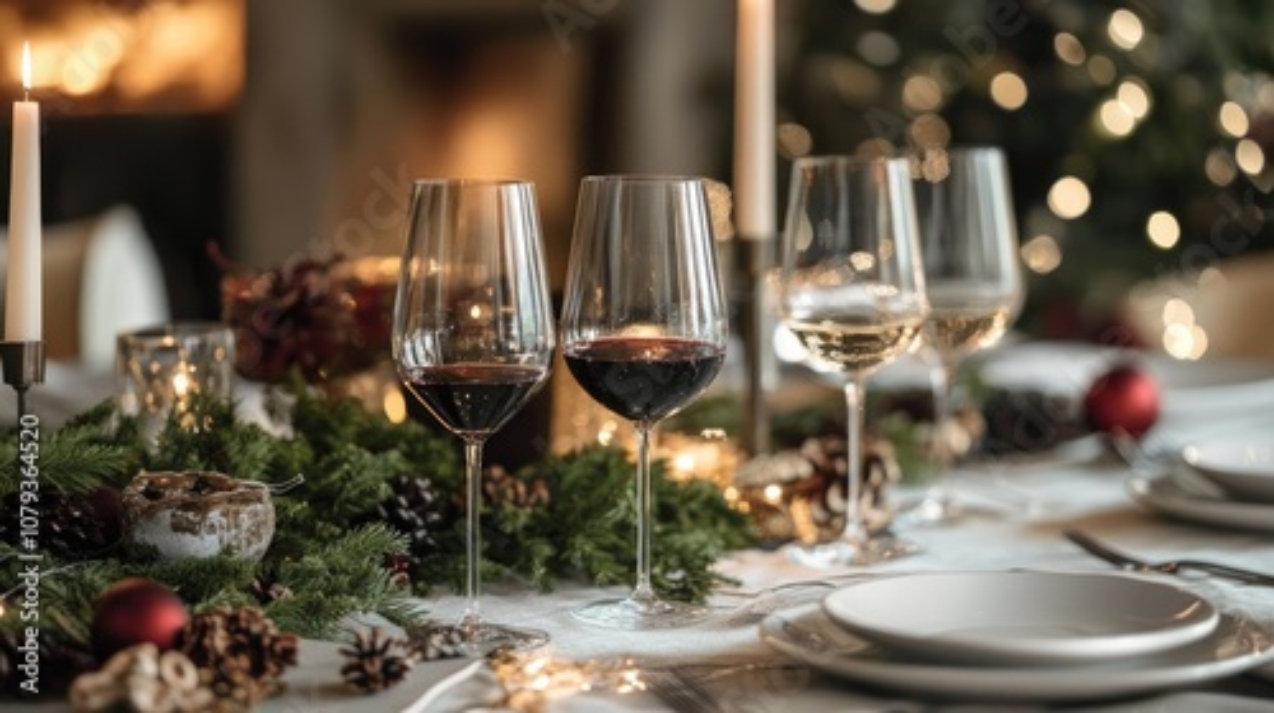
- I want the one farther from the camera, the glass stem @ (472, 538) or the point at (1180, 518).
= point at (1180, 518)
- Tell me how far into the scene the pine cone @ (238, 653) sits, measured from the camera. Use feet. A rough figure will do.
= 4
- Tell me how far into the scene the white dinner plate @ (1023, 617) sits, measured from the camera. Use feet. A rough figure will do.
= 5
